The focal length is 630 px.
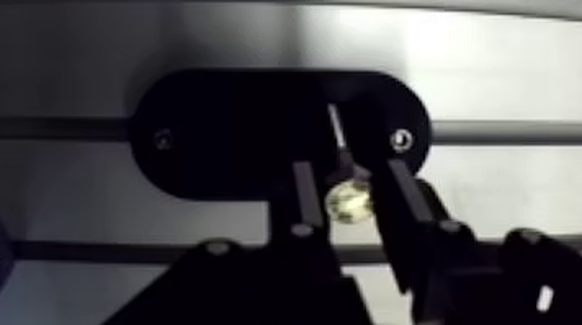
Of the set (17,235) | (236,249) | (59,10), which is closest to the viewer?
(236,249)

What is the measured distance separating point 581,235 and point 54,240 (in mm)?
221

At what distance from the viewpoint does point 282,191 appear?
0.166 meters

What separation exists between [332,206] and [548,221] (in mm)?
117

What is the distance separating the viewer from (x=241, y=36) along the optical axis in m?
0.209

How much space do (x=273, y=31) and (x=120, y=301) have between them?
0.400ft

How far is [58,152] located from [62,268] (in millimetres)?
49

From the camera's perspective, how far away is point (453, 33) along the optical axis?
0.711 feet

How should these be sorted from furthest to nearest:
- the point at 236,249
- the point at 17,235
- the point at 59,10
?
the point at 17,235
the point at 59,10
the point at 236,249

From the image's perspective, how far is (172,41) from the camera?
207mm

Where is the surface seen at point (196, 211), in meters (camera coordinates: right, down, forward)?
(-0.034, 0.018, 0.230)

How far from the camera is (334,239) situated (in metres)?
0.244

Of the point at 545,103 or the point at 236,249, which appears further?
the point at 545,103

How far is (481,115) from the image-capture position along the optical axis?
0.228 m

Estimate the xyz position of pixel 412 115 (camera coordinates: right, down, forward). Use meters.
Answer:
(0.043, -0.016, 0.216)

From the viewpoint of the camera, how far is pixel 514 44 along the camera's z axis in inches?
8.68

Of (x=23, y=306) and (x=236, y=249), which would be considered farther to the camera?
(x=23, y=306)

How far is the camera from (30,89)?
20.7 centimetres

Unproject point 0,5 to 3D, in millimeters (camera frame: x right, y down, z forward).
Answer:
(-100, -54, 196)

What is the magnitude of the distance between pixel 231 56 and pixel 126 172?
0.057 m

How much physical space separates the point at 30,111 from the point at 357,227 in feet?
0.427

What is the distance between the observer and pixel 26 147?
21.5 centimetres

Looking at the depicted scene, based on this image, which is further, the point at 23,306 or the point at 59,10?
the point at 23,306
